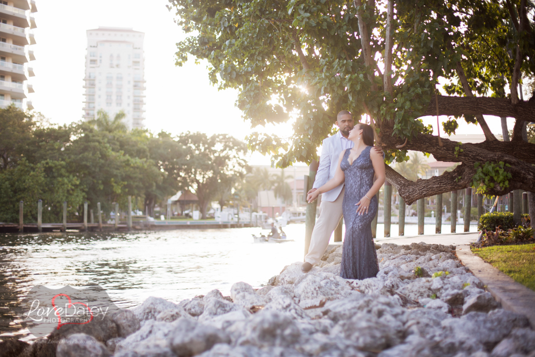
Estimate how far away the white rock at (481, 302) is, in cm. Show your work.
Endpoints: (462, 313), (498, 302)
Actual size ≈ 33.6 cm
Apparent size = sqrt((498 - 462)^2 + (313 - 302)^2) = 38 px
Focal length ≈ 430 px
Distance = focal length * actual size / apparent size = 430 * 33.6 / 38 = 380.2 cm
